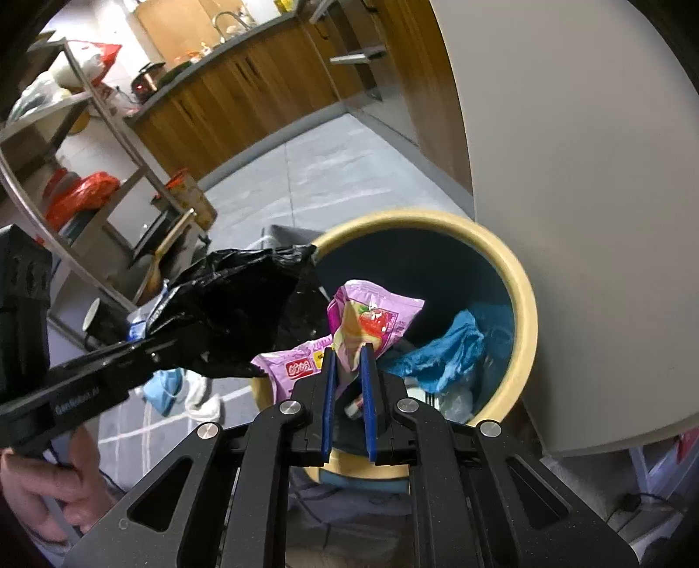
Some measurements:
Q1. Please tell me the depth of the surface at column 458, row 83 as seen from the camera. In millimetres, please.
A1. 166 millimetres

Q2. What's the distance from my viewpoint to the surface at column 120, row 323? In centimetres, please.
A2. 41.6 centimetres

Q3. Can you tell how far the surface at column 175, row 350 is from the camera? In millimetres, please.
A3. 123 millimetres

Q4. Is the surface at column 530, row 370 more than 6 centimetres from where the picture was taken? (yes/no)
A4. Yes

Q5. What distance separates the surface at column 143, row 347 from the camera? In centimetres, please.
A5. 10.7 centimetres

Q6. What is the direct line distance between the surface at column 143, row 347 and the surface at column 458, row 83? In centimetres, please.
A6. 29.2 centimetres

